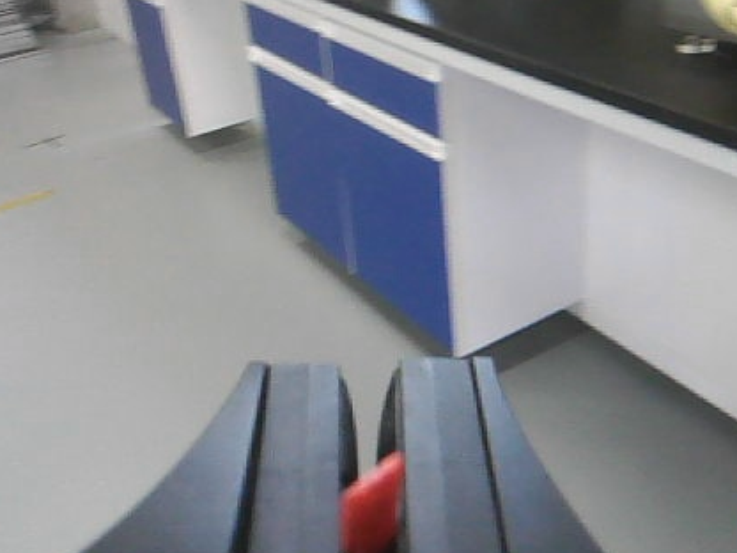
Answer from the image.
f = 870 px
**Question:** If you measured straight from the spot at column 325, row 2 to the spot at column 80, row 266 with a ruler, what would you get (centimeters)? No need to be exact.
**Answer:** 106 centimeters

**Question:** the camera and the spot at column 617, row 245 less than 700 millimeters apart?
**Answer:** no

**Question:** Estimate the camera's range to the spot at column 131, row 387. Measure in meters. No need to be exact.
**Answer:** 1.83 meters

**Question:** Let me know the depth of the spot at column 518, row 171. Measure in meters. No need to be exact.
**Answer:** 1.55 meters

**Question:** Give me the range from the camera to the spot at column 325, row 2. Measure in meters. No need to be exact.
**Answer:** 1.57 meters

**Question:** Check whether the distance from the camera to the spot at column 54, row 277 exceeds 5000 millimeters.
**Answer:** no

